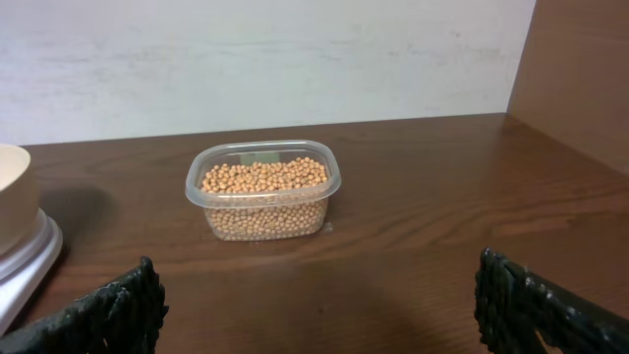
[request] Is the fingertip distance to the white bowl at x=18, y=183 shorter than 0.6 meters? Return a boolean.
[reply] True
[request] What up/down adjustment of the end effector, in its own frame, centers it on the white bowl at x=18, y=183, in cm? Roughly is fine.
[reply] Down: 5 centimeters
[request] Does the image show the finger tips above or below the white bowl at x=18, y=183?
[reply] Below
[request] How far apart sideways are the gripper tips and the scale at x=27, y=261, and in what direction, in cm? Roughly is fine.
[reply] Left: 26 centimeters
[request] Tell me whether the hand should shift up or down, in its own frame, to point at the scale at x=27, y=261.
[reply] Down
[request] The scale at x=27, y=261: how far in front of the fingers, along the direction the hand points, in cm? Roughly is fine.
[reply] 16 centimeters
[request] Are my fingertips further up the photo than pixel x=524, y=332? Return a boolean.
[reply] True
